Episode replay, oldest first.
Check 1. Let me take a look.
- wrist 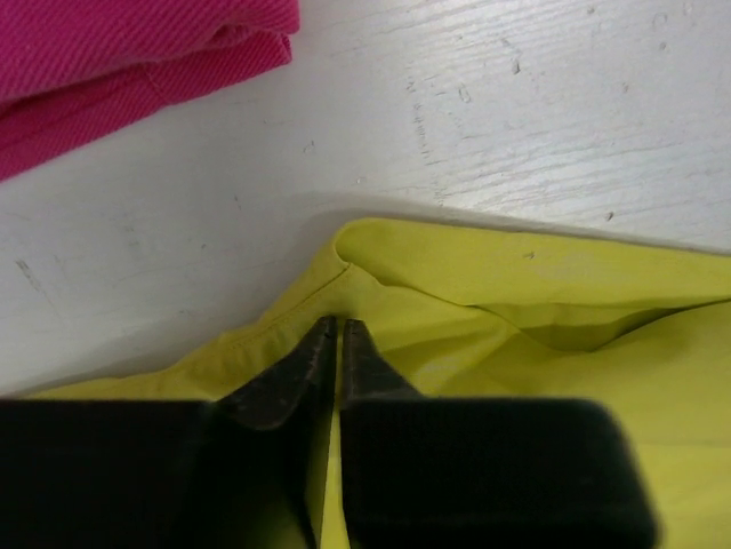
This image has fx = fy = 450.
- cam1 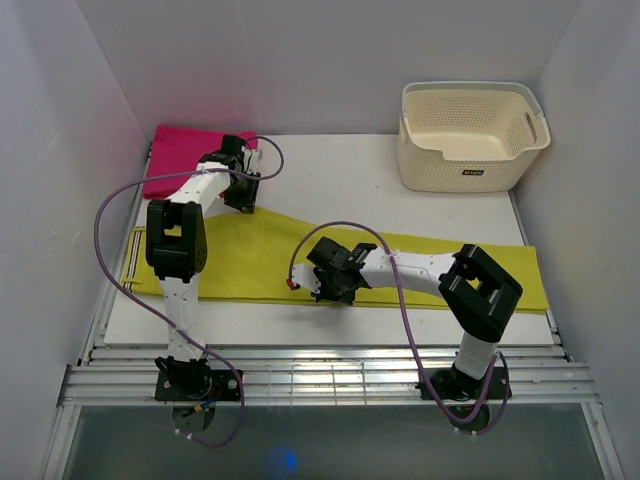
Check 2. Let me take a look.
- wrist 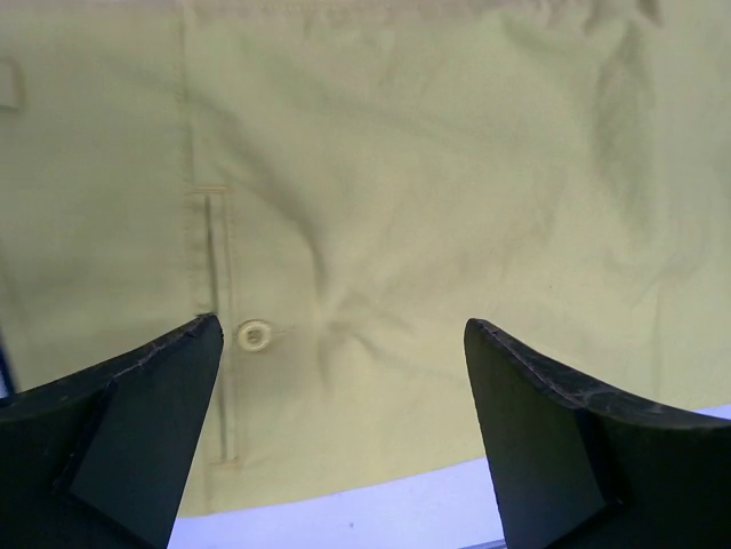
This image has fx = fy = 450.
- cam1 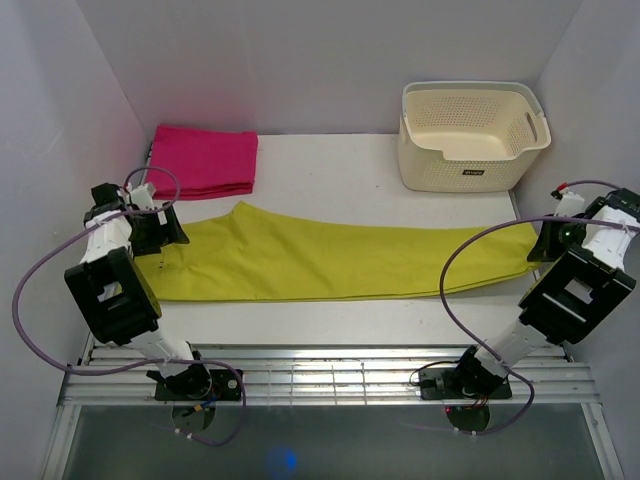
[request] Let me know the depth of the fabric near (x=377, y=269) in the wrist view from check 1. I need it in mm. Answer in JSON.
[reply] {"value_mm": 157}
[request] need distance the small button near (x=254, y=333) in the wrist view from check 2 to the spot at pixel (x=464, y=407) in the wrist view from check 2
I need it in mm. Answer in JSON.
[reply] {"value_mm": 143}
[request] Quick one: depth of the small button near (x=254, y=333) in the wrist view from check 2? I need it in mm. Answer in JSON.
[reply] {"value_mm": 215}
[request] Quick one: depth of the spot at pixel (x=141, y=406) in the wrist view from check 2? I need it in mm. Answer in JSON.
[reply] {"value_mm": 98}
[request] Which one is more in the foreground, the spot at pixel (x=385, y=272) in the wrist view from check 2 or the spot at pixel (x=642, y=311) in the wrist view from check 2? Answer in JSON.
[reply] {"value": "spot at pixel (x=385, y=272) in the wrist view from check 2"}
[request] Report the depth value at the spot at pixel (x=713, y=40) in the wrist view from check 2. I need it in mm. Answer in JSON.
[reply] {"value_mm": 239}
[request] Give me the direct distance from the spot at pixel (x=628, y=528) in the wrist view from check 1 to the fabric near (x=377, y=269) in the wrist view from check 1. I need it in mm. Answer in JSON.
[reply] {"value_mm": 130}
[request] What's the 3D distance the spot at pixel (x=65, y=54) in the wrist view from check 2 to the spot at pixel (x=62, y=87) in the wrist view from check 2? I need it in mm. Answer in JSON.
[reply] {"value_mm": 11}
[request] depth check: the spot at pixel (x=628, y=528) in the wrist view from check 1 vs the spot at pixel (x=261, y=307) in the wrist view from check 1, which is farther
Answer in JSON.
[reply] {"value": "spot at pixel (x=261, y=307) in the wrist view from check 1"}
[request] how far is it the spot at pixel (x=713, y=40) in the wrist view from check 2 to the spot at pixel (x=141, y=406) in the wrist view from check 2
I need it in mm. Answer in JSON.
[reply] {"value_mm": 318}
